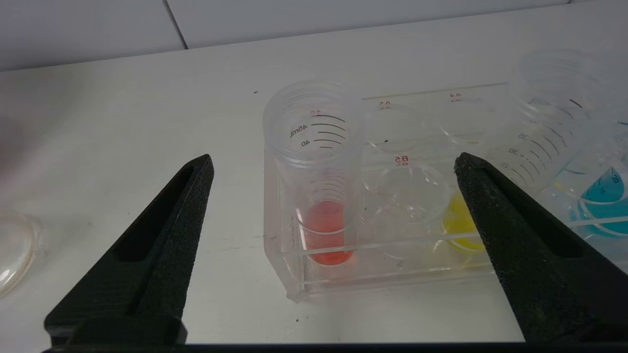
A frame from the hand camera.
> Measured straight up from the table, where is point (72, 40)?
0.025 meters.
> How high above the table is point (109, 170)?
0.000 meters.
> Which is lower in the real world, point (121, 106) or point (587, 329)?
Point (121, 106).
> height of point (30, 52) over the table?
0.018 meters.
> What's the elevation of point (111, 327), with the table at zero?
0.136 meters.
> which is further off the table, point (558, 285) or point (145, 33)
Point (558, 285).
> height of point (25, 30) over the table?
0.040 meters.
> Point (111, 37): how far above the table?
0.022 meters.
